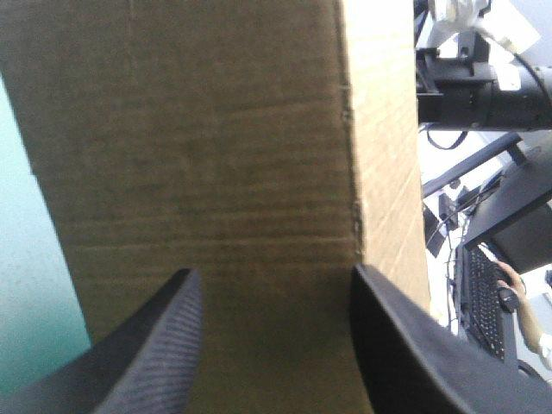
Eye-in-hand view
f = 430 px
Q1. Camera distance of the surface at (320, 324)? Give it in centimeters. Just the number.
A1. 12.5

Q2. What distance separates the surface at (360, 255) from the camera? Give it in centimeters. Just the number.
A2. 11.6

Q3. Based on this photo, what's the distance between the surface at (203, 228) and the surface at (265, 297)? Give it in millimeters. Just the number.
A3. 28

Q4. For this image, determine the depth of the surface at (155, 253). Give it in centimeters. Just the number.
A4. 13.6

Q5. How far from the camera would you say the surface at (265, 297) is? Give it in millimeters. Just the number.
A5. 128

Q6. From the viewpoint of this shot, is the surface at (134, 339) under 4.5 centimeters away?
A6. no

